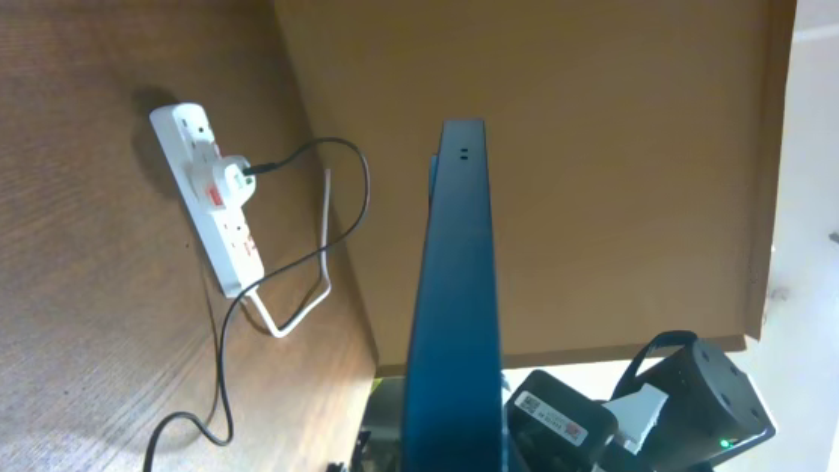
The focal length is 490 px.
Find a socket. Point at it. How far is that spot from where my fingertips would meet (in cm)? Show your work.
Where the fingertips would meet: pixel (464, 445), depth ≈ 9.5 cm
Socket: pixel (215, 186), depth ≈ 46.9 cm
Ahead = object depth − fingertip depth = 46.9 − 9.5 = 37.4 cm
Right of the fingertips ≈ -24.3 cm
Down from the fingertips ≈ -11.7 cm
Total distance = √(ahead² + right² + down²) = √(37.4² + (-24.3)² + (-11.7)²) = 46.1 cm
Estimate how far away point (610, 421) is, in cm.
19.6
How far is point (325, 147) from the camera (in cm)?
88.3
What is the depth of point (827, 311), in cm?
289.1
